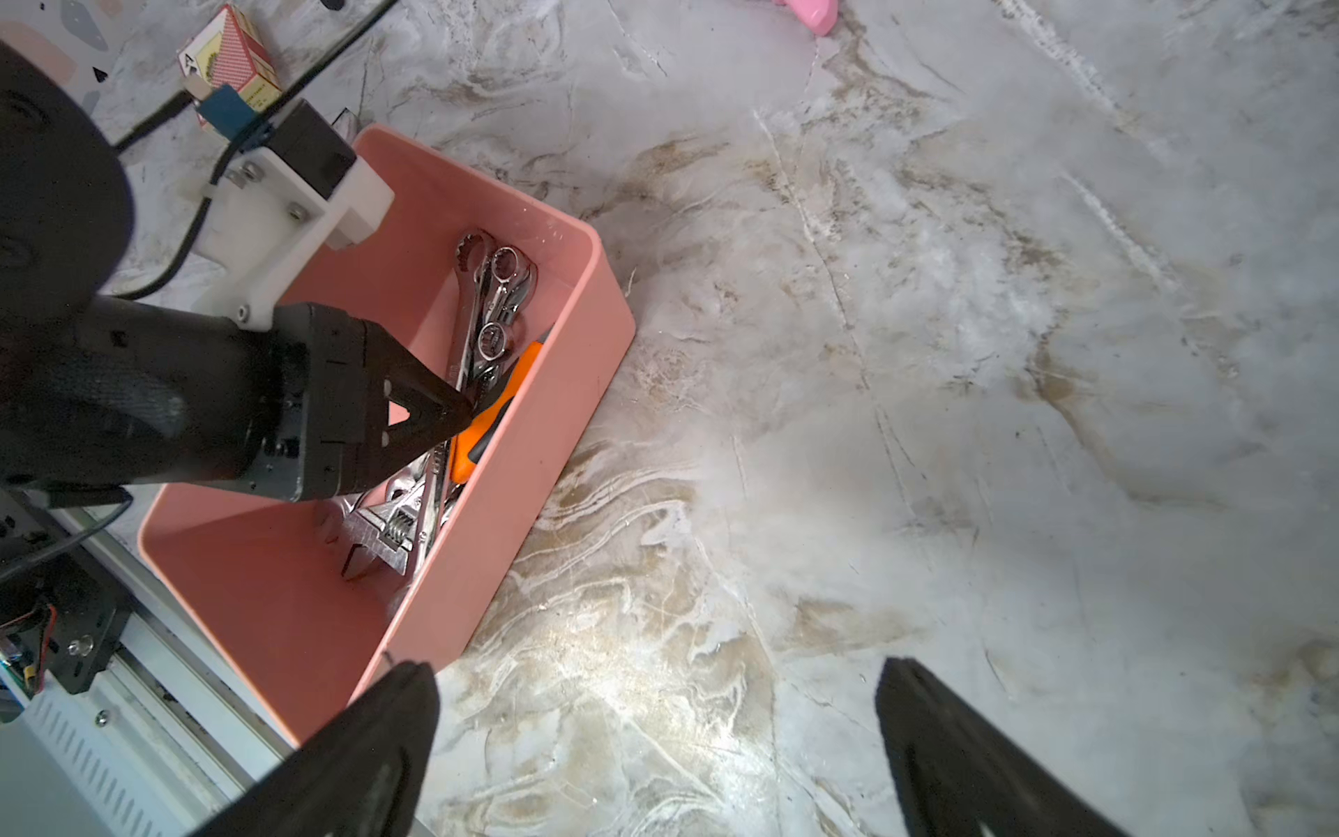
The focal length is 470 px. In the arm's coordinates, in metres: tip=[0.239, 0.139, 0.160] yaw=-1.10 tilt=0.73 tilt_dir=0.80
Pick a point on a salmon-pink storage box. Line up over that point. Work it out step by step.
Salmon-pink storage box: pixel (309, 632)
Going straight down, the gripper lands at: (744, 592)
Gap right in the image: about -0.209 m
Gap up in the image: about -0.021 m
Image right, in the arm's axes = (cos(yaw), sin(yaw)) = (cos(-1.10), sin(-1.10)) = (0.454, -0.891)
Image up, in the arm's axes = (-sin(yaw), cos(yaw)) = (0.891, 0.454)
Move = gap right * image right + gap up * image up = -0.209 * (0.454, -0.891) + (-0.021) * (0.891, 0.454) = (-0.114, 0.177) m
New position = tip + move = (0.239, 0.139) + (-0.114, 0.177) = (0.125, 0.316) m
Length of the move = sqrt((-0.114)^2 + 0.177^2) = 0.211 m
Lined up before moving (within 0.02 m)? 0.211 >= 0.02, so no
